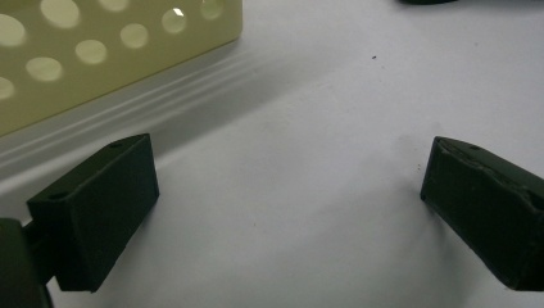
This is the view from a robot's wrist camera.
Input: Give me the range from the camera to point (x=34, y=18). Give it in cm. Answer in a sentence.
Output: Point (x=34, y=18) lies at roughly 8.0 centimeters from the camera.
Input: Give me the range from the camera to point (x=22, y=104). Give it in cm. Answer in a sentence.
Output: Point (x=22, y=104) lies at roughly 9.7 centimeters from the camera.
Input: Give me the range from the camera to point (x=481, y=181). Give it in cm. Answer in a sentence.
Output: Point (x=481, y=181) lies at roughly 6.5 centimeters from the camera.
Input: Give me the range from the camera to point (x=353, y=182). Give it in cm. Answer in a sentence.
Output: Point (x=353, y=182) lies at roughly 9.7 centimeters from the camera.
